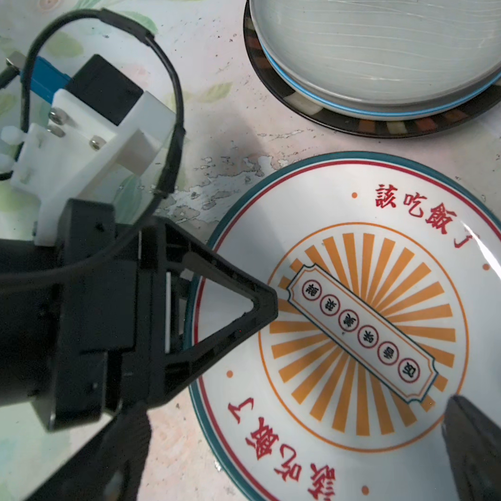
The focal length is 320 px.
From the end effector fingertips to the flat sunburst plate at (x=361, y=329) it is 10.7 centimetres.
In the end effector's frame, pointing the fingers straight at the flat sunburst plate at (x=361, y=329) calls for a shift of 4.4 centimetres right and 4.7 centimetres down.
